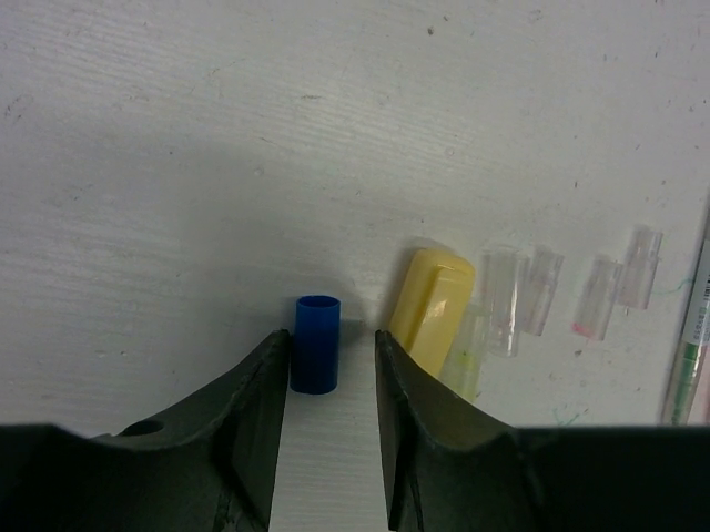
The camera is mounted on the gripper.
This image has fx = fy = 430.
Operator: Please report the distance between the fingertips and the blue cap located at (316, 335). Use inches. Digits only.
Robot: 0.6
